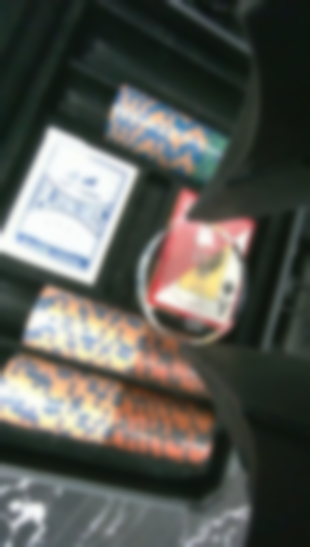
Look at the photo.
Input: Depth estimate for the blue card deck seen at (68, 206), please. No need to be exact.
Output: 19 centimeters
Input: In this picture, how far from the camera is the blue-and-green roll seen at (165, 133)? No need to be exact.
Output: 19 centimeters
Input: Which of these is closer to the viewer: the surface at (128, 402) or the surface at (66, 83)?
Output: the surface at (128, 402)
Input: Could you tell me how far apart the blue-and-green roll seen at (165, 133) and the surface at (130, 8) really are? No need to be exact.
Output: 10 centimeters
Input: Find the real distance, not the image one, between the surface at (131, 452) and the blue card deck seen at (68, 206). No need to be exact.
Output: 17 centimeters
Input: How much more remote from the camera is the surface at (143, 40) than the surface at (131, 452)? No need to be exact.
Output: 3 centimeters
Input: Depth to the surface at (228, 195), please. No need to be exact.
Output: 10 centimeters
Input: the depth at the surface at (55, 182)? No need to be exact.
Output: 19 centimeters
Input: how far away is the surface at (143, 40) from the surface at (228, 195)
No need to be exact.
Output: 19 centimeters
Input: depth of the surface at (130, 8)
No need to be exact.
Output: 20 centimeters
